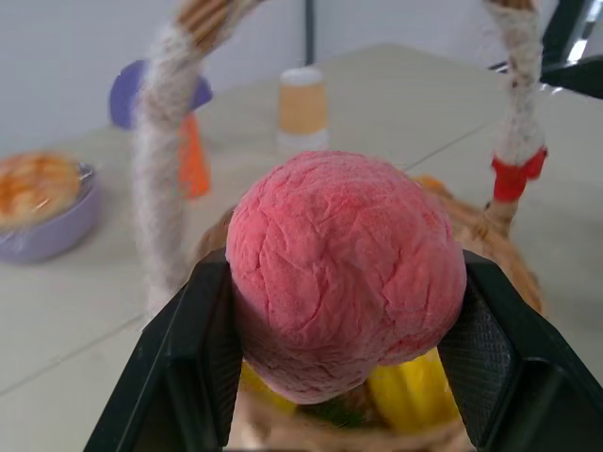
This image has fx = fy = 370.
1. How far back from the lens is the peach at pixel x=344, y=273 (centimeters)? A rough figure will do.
7 cm.
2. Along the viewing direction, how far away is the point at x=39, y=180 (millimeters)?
331 mm.
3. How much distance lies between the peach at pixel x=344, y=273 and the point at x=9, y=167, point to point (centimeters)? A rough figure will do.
39 cm.
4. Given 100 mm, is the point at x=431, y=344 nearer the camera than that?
Yes.
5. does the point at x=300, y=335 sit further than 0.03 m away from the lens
Yes.
